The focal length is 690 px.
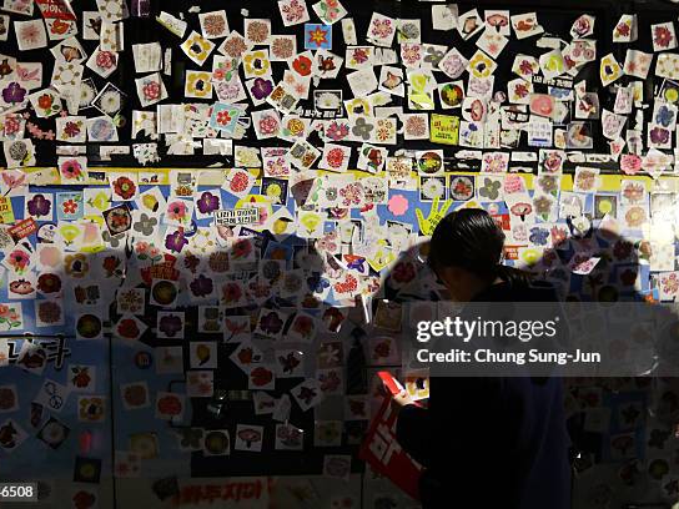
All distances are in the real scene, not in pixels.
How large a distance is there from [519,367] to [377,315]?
6.26 ft

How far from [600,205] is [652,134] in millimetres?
550

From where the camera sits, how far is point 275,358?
3.86m

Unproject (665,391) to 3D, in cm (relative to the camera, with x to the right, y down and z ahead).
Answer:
(198, 83, 423)

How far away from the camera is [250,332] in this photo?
3830mm

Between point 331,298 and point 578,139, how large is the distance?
5.70ft

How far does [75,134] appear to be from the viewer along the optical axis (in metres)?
3.71

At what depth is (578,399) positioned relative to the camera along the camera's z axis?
4.13 m

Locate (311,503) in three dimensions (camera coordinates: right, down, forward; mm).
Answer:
(-159, 1404, 3911)

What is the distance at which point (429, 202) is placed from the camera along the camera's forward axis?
13.0ft

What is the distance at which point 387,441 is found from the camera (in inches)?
125

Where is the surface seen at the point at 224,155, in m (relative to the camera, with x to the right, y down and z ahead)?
(-0.63, -0.54, 3.79)

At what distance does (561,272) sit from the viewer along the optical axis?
4098 millimetres

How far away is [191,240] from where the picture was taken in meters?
3.78

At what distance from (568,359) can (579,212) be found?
93cm

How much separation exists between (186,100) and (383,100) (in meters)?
1.09

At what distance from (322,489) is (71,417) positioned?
56.6 inches

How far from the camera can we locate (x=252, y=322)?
151 inches
